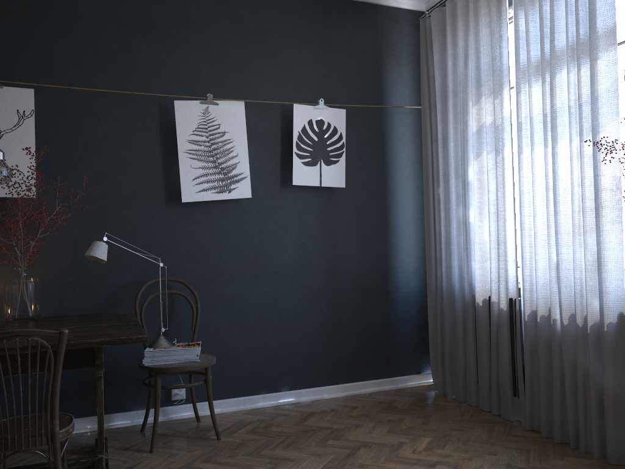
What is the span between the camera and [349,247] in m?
4.03

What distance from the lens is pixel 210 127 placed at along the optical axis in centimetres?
357

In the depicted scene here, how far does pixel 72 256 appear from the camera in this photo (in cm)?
333

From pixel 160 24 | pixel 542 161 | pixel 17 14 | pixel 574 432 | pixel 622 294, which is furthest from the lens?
pixel 160 24

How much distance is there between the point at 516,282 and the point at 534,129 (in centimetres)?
88

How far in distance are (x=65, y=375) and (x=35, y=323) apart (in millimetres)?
634

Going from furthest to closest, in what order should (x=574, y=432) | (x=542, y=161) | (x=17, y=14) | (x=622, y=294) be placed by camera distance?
(x=17, y=14)
(x=542, y=161)
(x=574, y=432)
(x=622, y=294)

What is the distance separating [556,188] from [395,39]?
1987mm

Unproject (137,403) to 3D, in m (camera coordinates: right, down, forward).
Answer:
(-1.12, 1.02, 3.45)

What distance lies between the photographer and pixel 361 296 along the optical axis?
4054 mm

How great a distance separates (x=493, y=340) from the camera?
11.1 ft

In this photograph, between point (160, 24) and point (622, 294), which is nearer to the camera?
point (622, 294)

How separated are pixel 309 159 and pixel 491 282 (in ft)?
4.84

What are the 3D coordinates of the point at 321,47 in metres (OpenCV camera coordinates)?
(0.07, -1.44, 3.98)

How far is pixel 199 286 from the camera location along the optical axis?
11.9 ft

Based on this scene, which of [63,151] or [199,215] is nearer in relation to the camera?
[63,151]

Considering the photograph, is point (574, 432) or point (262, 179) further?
point (262, 179)

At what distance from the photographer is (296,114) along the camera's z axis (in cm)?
378

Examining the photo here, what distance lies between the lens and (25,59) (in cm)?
326

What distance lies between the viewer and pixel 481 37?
3496mm

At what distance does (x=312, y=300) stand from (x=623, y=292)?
2000 mm

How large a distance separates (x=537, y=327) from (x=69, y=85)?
10.3ft

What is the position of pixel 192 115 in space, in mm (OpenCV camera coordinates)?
(-782, -834, 3528)
